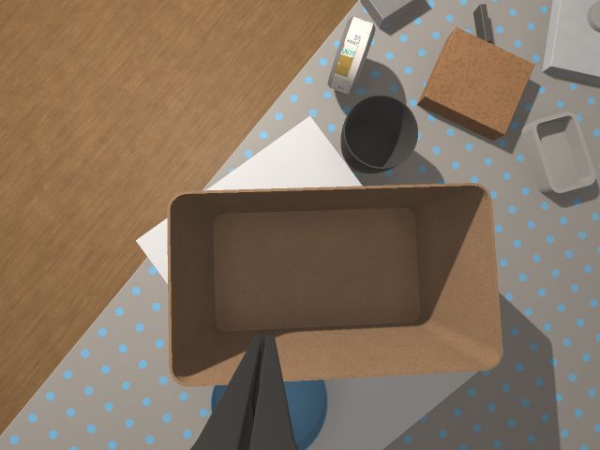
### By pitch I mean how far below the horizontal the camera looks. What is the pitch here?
Roughly 86°.

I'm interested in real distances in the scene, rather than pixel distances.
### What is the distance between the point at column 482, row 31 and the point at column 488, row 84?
Roughly 8.5 cm.

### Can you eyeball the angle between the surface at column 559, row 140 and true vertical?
Roughly 90°.

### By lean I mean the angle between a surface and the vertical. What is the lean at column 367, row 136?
Roughly 90°.

